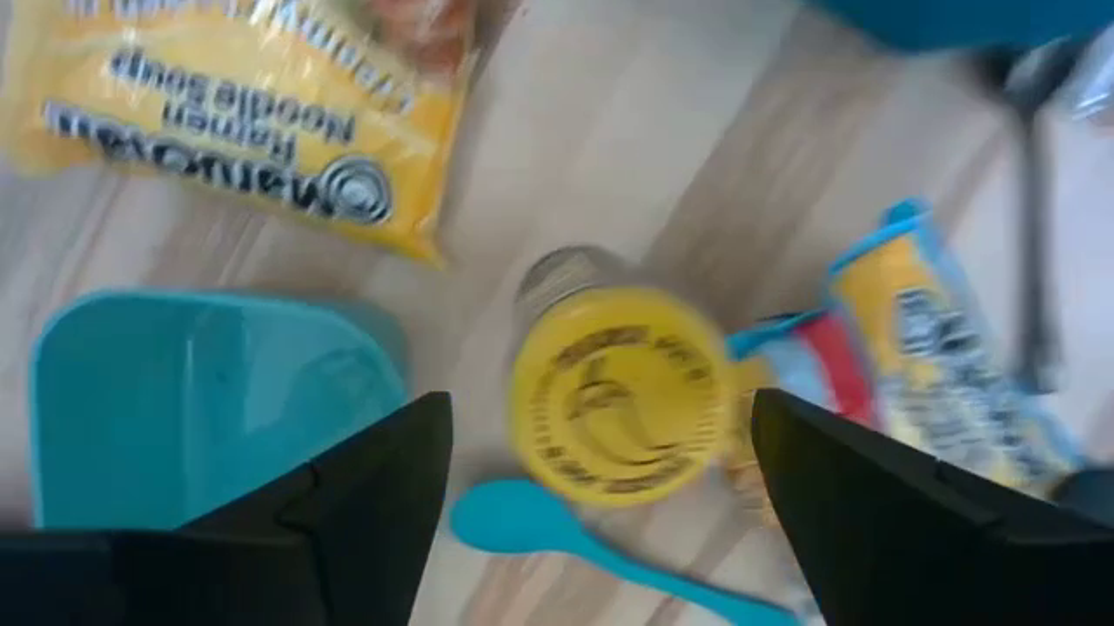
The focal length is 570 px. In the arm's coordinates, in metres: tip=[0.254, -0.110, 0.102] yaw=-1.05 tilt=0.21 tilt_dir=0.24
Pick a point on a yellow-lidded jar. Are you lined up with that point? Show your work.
Yellow-lidded jar: at (620, 399)
Going straight down, the gripper lands at: (609, 410)
Error right in the picture ~ 0.002 m
Error up in the picture ~ 0.002 m
Picture right, in the arm's axes = (cos(yaw), sin(yaw)) = (cos(-1.05), sin(-1.05)) = (0.498, -0.867)
Picture up, in the arm's axes = (-sin(yaw), cos(yaw)) = (0.867, 0.498)
Move = error right * picture right + error up * picture up = 0.002 * (0.498, -0.867) + 0.002 * (0.867, 0.498) = (0.003, -0.001) m
Goal = tip + move = (0.254, -0.110) + (0.003, -0.001) = (0.257, -0.111) m
Length of the move = sqrt(0.003**2 + (-0.001)**2) = 0.003 m
Lined up (within 0.02 m)? 0.003 < 0.02, so yes
